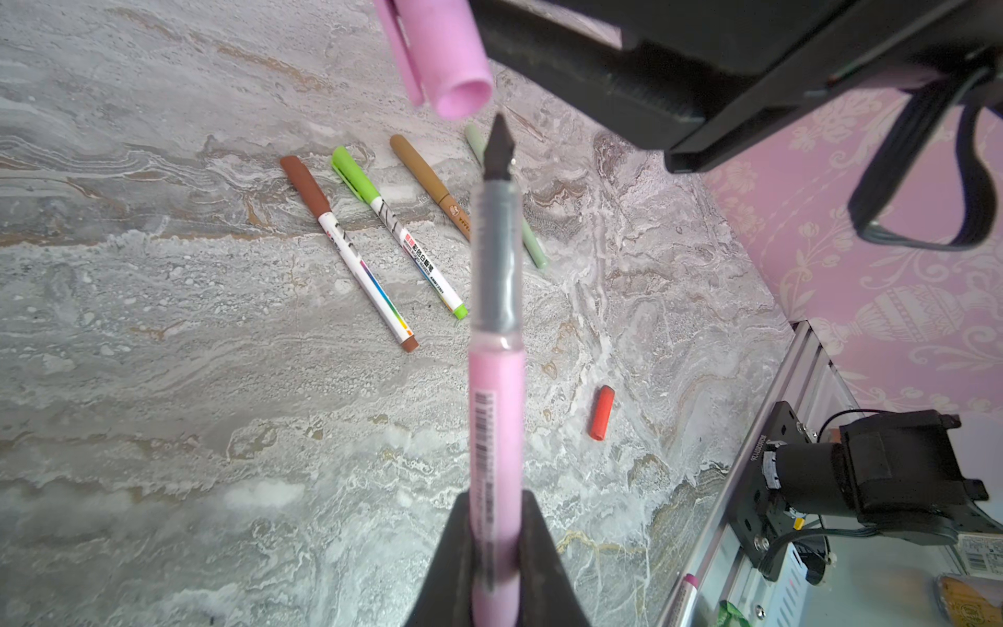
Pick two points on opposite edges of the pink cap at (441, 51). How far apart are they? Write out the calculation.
True size ≈ 1.8 cm
Edges: (397, 66), (480, 38)
Size in pixels = √((480 − 397)² + (66 − 38)²) = 88 px
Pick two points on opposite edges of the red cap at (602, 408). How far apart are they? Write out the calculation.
True size ≈ 4.3 cm
Edges: (595, 439), (608, 386)
Size in pixels = √((608 − 595)² + (439 − 386)²) = 55 px
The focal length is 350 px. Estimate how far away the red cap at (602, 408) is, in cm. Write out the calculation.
Distance from the camera = focal length × true size / size in pixels = 350 × 4.3 / 55 = 27.4 cm
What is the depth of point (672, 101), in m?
0.081
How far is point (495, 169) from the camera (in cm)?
6.5
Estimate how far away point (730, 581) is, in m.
0.311
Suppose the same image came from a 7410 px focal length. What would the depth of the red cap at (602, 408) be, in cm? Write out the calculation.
Distance from the camera = focal length × true size / size in pixels = 7410 × 4.3 / 55 = 579.3 cm
